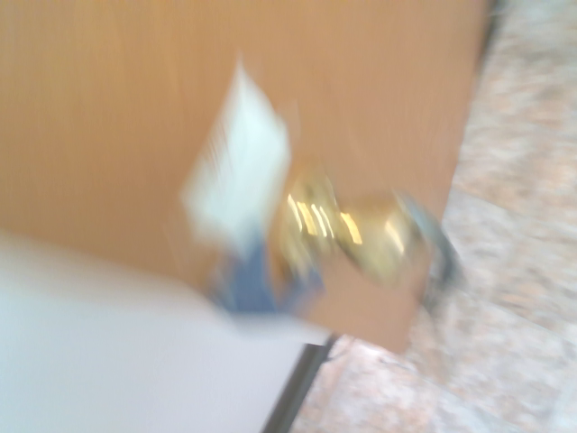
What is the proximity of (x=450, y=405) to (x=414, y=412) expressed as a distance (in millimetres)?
73

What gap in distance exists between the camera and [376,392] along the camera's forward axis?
3.768 feet

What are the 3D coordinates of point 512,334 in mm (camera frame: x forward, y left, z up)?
(1117, -451, -249)

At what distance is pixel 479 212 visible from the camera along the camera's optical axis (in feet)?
3.94

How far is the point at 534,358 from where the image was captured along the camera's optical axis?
109.6cm

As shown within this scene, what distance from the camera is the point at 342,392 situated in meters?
1.17

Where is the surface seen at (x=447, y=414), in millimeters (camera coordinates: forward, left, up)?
(1106, -316, -408)

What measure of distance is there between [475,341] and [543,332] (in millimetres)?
131

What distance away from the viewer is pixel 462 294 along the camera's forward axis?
116.2 cm

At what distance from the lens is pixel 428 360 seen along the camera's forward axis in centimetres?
114.1

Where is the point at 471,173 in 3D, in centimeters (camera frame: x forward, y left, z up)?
(122.9, -40.7, 8.4)

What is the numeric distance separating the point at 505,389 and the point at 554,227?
34.8 cm

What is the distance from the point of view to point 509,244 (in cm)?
116.5

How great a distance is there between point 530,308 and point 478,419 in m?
0.24

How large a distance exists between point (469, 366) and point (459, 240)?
0.864 feet

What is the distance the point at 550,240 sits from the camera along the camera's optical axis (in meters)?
1.15

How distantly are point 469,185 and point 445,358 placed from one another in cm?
38.0

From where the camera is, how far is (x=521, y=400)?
108.1cm
